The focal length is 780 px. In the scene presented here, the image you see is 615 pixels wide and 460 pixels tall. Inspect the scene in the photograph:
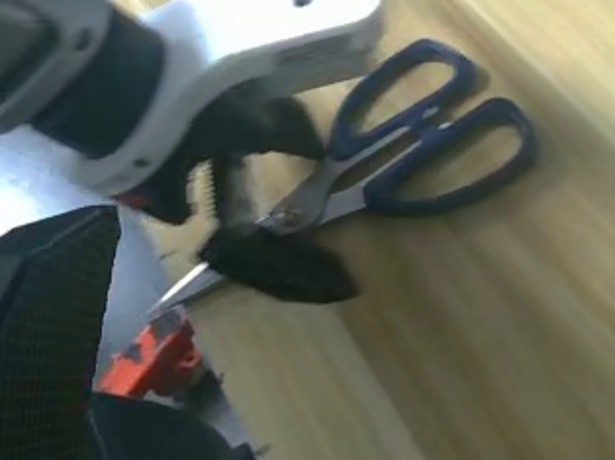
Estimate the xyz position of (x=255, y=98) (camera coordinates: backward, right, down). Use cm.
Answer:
(-26.0, -1.8, -4.5)

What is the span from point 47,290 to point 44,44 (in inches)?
5.72

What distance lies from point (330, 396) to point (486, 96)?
0.151 m

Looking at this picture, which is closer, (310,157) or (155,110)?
(155,110)

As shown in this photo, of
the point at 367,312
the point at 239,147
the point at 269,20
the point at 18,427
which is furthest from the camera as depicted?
the point at 367,312

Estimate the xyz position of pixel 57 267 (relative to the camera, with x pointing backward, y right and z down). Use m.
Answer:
(-0.085, -0.027, 0.004)

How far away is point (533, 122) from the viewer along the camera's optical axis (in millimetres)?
338

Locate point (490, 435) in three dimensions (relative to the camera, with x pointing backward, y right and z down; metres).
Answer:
(-0.287, 0.066, 0.074)

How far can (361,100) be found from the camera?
1.198ft

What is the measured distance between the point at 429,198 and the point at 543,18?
0.112 metres

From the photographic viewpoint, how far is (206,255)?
28.4 cm

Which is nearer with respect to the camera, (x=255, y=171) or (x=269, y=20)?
(x=269, y=20)

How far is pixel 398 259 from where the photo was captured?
12.77 inches

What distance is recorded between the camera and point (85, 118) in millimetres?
230

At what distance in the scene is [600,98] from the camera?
0.336 m

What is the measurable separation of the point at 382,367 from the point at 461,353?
3.0 cm

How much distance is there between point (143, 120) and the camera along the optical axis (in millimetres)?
237

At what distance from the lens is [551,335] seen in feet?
0.975

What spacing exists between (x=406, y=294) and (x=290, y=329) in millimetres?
49

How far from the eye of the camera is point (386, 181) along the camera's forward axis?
1.113ft

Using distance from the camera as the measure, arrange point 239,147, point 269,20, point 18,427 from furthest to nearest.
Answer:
point 239,147
point 269,20
point 18,427

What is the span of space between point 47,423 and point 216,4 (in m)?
0.172

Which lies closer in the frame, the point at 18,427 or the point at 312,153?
the point at 18,427
